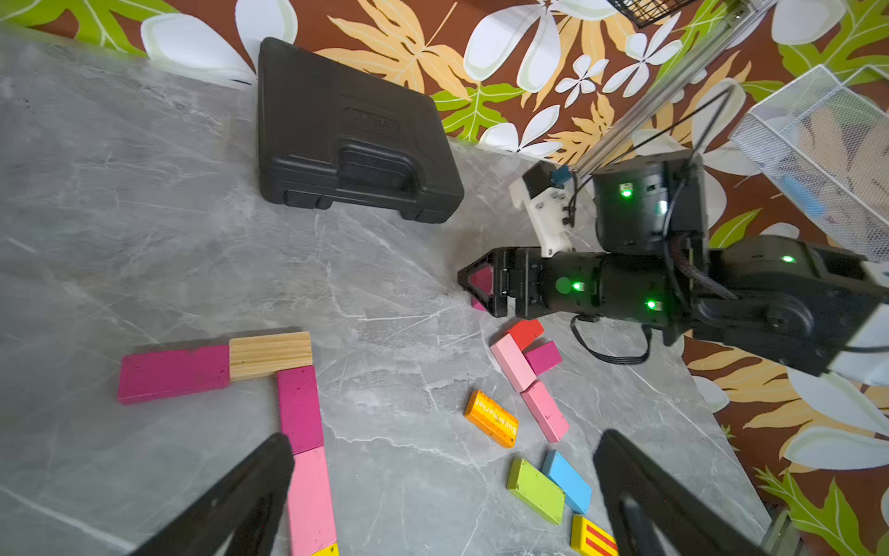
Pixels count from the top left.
Is the magenta stem block at (298, 409) positioned to the left or right of the gripper in this frame?
Answer:
left
How much should the claw move across and up or down to aim at the pink block at (309, 501)? Answer in meters.
Answer:
left: 0.095, down: 0.149
For alignment with the magenta cap block at (172, 373), would you move the gripper left or right?
Answer:
left
Are the gripper fingertips closer than 0.1 m to the plain wood block at (270, 356)? Return a boolean.
Answer:
false
I need the approach-axis distance from the fingertips to the magenta stem block at (298, 409). Answer in meters. Number only.
Answer:
0.112
If the end effector travels 0.03 m straight along where it's pointed, does it stop short of the pink block at (309, 501)? Return a boolean.
Answer:
true
